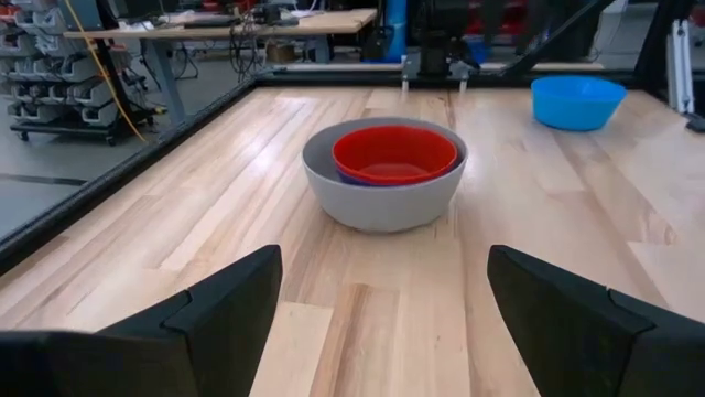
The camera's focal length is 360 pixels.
Question: Please report the distance between the fingertips and the red bowl at (390, 154).
Answer: It measures 283 millimetres.

Question: Please report the distance between the fingertips and the larger grey bowl at (386, 210).
Answer: It measures 192 millimetres.

